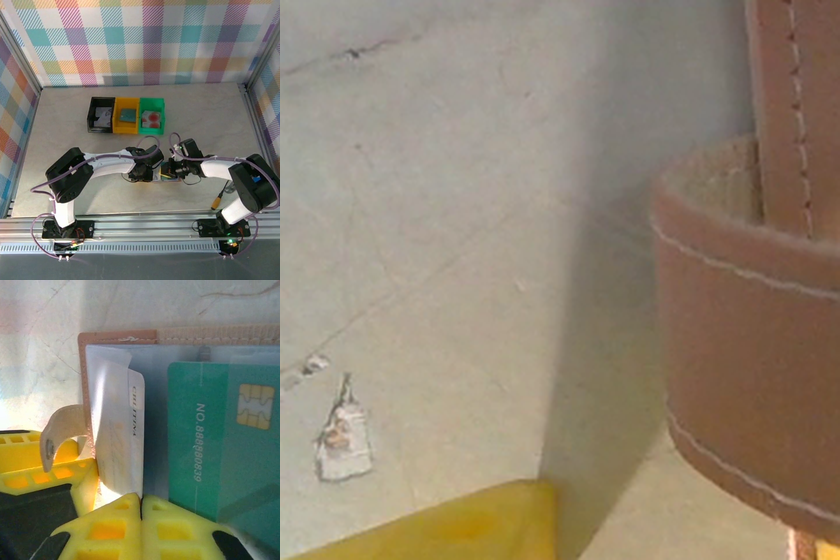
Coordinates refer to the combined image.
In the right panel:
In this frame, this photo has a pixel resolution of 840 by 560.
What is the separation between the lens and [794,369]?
2.39 inches

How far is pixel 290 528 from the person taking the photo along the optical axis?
0.324ft

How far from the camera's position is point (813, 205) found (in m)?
0.075

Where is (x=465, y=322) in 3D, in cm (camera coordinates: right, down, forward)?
(-0.8, 0.4, 8.8)

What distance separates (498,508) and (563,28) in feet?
0.140

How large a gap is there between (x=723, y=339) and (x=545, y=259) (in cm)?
2.4

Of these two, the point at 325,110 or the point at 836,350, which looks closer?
the point at 836,350

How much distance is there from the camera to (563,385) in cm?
9.0

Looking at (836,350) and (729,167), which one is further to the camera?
(729,167)

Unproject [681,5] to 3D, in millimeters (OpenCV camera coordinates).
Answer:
(10, -23, 75)

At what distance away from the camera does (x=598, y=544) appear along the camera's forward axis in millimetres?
97

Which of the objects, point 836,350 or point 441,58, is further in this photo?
point 441,58

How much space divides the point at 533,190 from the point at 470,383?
0.020 m

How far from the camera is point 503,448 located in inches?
3.67

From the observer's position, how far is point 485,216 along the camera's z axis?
3.30 inches

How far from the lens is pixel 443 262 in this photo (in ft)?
0.282

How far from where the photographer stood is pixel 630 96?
3.08 inches

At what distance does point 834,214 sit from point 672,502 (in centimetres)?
3.6

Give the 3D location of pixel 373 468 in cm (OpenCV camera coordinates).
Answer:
(-1.8, 1.8, 9.5)
